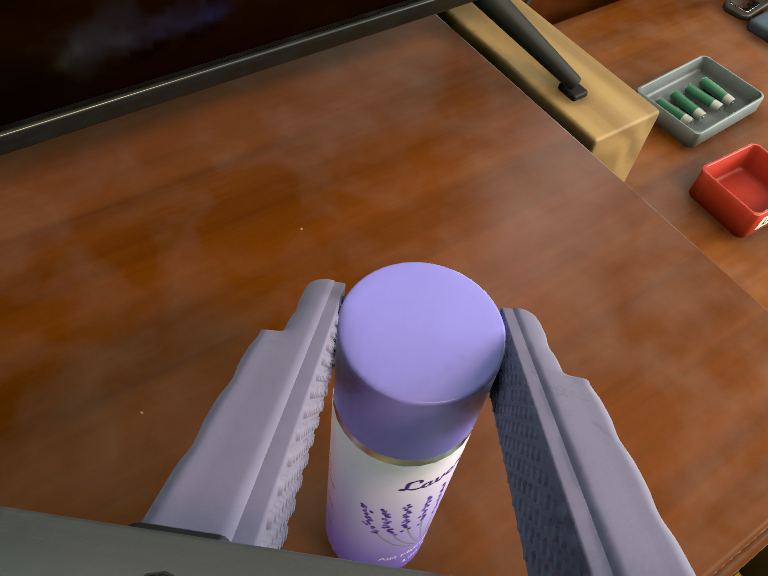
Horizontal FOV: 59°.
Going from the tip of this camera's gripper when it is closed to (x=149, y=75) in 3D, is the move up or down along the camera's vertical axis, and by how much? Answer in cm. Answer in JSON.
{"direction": "up", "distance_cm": 13.7}

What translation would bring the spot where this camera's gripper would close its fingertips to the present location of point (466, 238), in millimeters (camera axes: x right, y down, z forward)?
(45, -46, 247)

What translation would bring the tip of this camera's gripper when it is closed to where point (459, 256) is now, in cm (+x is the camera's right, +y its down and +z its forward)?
(3.9, -3.4, 23.7)

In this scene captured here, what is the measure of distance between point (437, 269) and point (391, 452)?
54mm

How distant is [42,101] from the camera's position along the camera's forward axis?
1.223 ft

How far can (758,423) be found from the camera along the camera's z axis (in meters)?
0.390

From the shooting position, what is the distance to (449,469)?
8.71 inches

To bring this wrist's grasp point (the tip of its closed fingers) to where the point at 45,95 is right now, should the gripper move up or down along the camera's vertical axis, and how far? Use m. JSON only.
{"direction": "up", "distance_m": 0.118}

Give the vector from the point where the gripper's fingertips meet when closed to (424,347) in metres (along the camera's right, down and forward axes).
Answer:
(0.001, 0.003, -0.027)

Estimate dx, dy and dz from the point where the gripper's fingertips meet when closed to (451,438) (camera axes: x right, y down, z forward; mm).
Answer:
(9, 30, -14)

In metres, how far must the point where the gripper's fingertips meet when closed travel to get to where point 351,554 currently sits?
0.130

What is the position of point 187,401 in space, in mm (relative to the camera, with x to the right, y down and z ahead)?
(-107, 62, 371)

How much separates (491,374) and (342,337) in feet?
0.131

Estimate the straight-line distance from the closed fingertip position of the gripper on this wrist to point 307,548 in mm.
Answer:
174

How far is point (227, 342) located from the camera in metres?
0.394

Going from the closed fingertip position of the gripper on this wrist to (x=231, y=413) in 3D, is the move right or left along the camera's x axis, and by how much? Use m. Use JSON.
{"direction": "left", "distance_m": 0.037}

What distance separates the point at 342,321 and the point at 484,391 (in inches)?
1.65

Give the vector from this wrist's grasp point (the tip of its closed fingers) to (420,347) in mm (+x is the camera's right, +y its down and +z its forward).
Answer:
(0, 3, -27)

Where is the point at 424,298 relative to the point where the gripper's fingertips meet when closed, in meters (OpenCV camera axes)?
(0.001, -0.010, -0.018)

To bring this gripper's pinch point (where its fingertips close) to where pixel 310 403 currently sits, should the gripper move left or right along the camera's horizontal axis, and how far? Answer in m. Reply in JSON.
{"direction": "left", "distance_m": 0.025}
